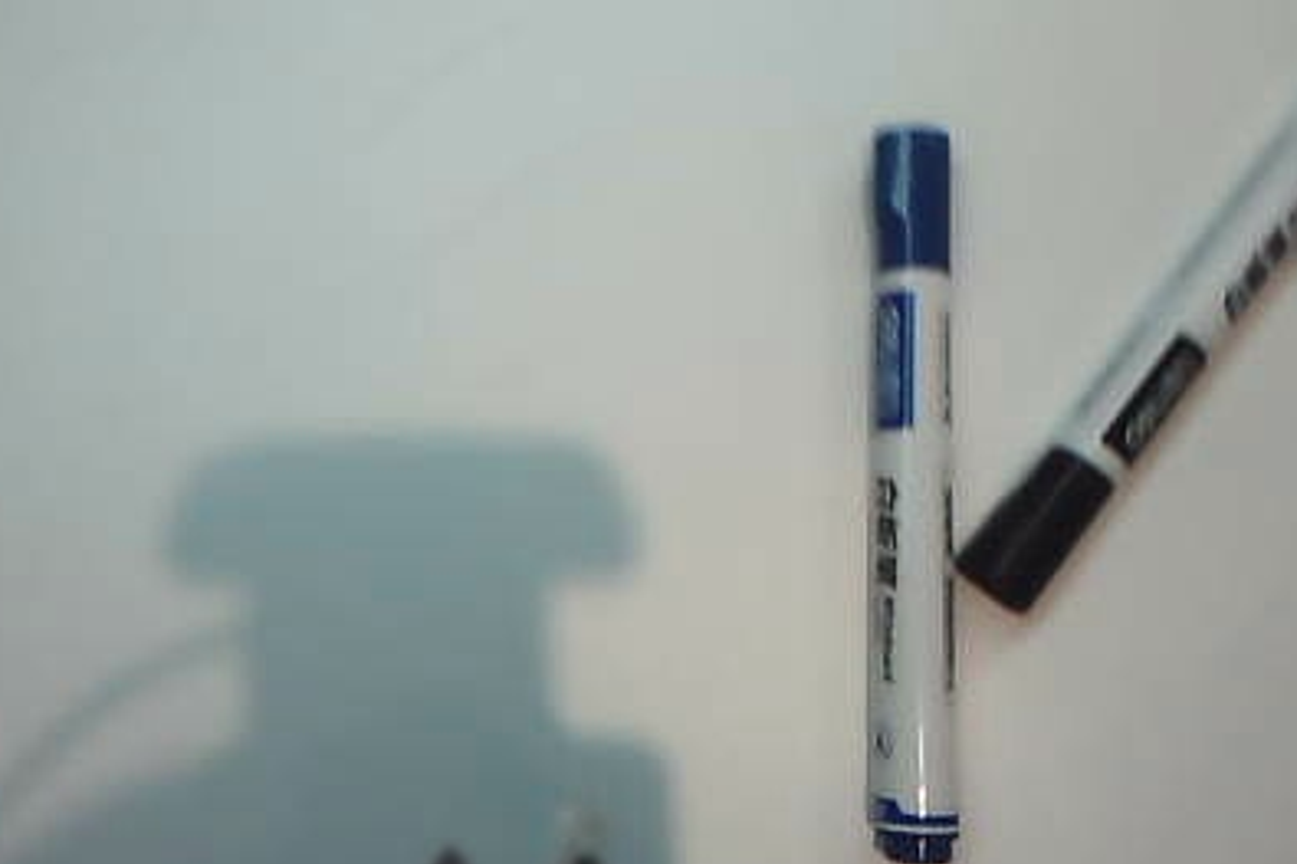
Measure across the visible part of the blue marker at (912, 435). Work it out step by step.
Physical size ≈ 14.2 cm
Endpoints: (912, 129), (912, 862)
Apparent size = 862 − 129 = 733 px
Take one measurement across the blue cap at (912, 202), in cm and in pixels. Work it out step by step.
Physical size ≈ 2.9 cm
Endpoints: (912, 126), (912, 264)
Apparent size = 264 − 126 = 138 px
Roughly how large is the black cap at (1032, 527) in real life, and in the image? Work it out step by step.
Physical size ≈ 3.2 cm
Endpoints: (986, 592), (1082, 459)
Apparent size = √((1082 − 986)² + (592 − 459)²) = 164 px
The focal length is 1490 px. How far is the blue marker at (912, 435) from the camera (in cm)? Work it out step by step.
Distance = focal length × physical size / apparent size = 1490 × 14.2 / 733 = 28.9 cm
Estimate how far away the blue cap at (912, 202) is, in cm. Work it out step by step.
Distance = focal length × physical size / apparent size = 1490 × 2.9 / 138 = 31.3 cm
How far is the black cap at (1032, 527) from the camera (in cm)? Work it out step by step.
Distance = focal length × physical size / apparent size = 1490 × 3.2 / 164 = 29.1 cm
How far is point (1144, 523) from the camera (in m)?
0.298
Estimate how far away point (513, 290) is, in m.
0.312
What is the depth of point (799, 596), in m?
0.296
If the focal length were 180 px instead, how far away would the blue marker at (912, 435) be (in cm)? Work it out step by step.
Distance = focal length × physical size / apparent size = 180 × 14.2 / 733 = 3.5 cm
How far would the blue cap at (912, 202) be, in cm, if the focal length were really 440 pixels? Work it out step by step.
Distance = focal length × physical size / apparent size = 440 × 2.9 / 138 = 9.2 cm
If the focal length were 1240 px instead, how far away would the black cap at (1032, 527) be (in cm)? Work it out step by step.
Distance = focal length × physical size / apparent size = 1240 × 3.2 / 164 = 24.2 cm
